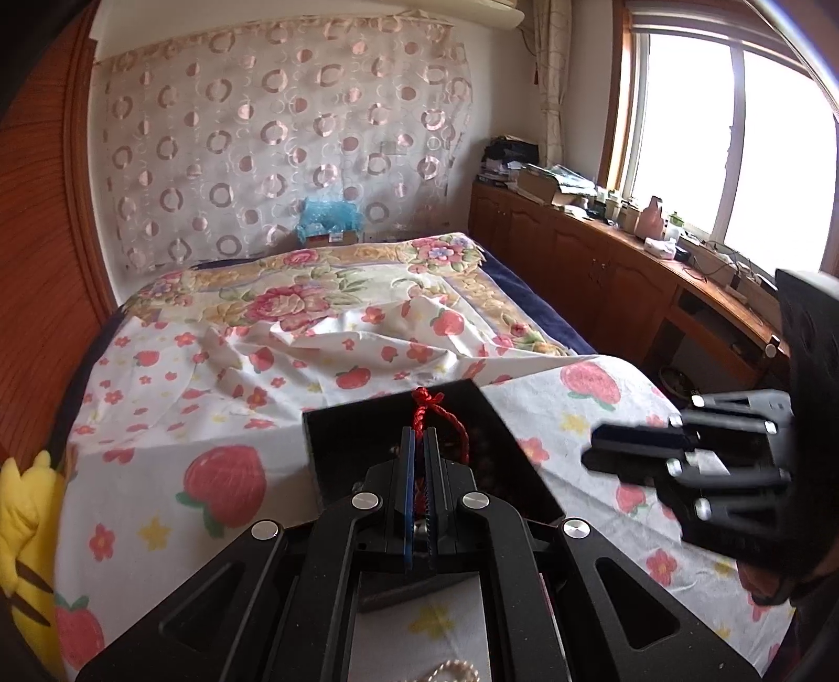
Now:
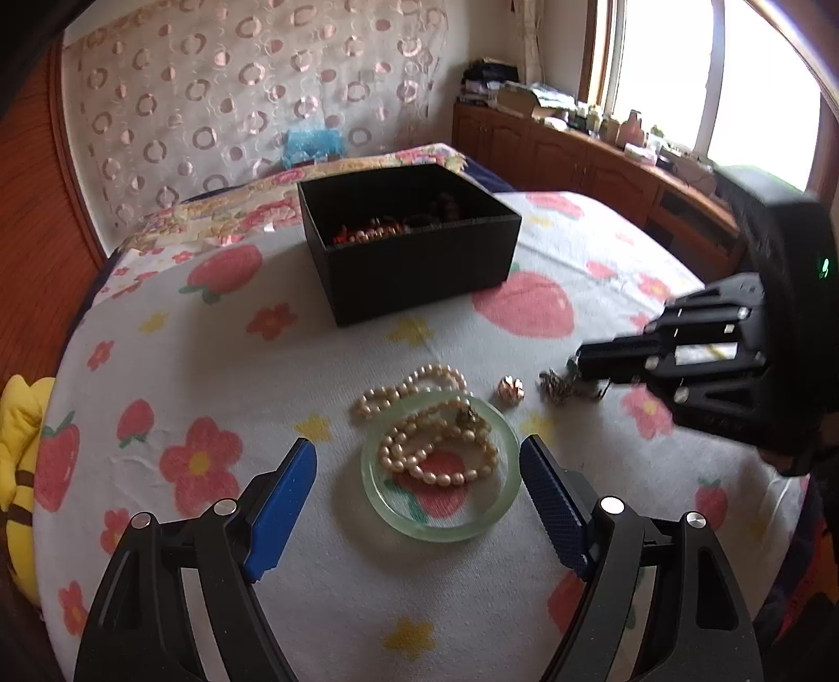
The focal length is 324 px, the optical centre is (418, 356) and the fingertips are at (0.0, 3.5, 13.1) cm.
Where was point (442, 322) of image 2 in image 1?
[463, 611]
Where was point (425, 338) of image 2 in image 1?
[445, 629]
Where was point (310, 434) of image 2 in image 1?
out of view
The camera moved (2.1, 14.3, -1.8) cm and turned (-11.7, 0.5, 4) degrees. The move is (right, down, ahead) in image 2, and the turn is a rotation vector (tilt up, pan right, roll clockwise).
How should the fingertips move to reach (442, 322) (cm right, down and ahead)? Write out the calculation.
Same point in image 1: (463, 611)
Lens distortion: too large to triangulate
Depth: about 20.1 cm
Right of the camera = (x - centre x) * depth / focal length = (442 - 418) * 20.1 / 324 = 1.5 cm
Down from the camera = (y - centre y) * depth / focal length = (322 - 356) * 20.1 / 324 = -2.1 cm
From the fingertips = (right, down, depth) - fingertips = (1.5, -2.1, 20.1) - (0.0, 3.5, 13.1) = (1.5, -5.6, 7.0) cm
Between the fingers? no
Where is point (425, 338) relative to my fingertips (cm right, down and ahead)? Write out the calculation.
Same point in image 1: (445, 629)
Lens distortion: too large to triangulate
Depth: about 19.3 cm
Right of the camera = (x - centre x) * depth / focal length = (425 - 418) * 19.3 / 324 = 0.4 cm
Down from the camera = (y - centre y) * depth / focal length = (338 - 356) * 19.3 / 324 = -1.1 cm
From the fingertips = (right, down, depth) - fingertips = (0.4, -1.1, 19.3) - (0.0, 3.5, 13.1) = (0.4, -4.6, 6.2) cm
Between the fingers? no
